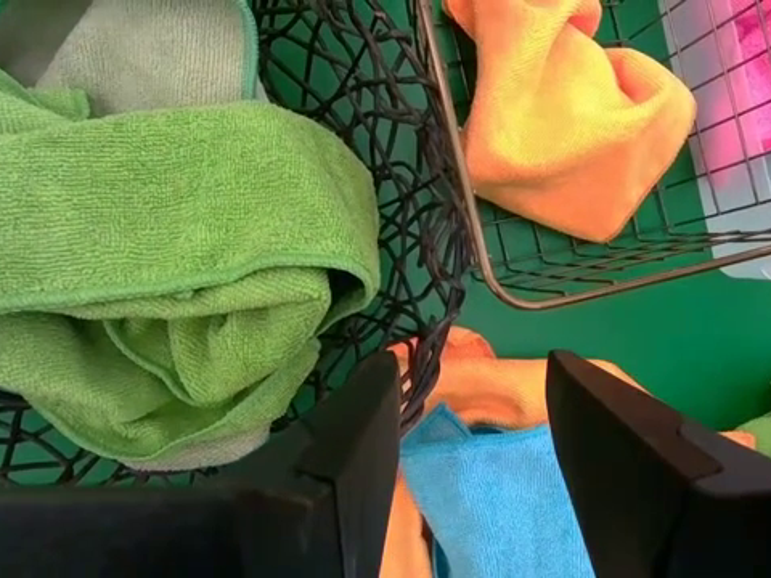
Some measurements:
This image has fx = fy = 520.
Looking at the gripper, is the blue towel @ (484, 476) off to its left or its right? right
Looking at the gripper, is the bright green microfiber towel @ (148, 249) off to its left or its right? left
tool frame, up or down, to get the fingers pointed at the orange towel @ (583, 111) up
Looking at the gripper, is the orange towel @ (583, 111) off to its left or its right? right
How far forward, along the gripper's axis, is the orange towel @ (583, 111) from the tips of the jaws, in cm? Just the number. 21.3
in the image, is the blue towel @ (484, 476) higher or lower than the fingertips lower
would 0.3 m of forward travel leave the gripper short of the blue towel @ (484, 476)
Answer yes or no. no
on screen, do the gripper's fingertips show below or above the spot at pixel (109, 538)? above
